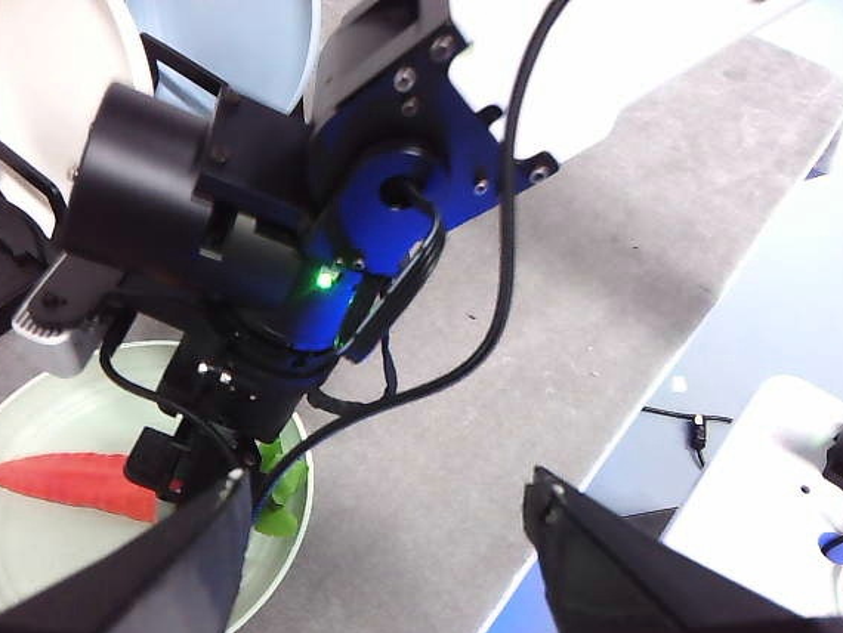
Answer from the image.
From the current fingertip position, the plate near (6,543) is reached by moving 21.3 cm to the left, 15.7 cm down and 19.9 cm forward.
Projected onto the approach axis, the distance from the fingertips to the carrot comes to 20.9 cm.
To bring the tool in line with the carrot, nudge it left.
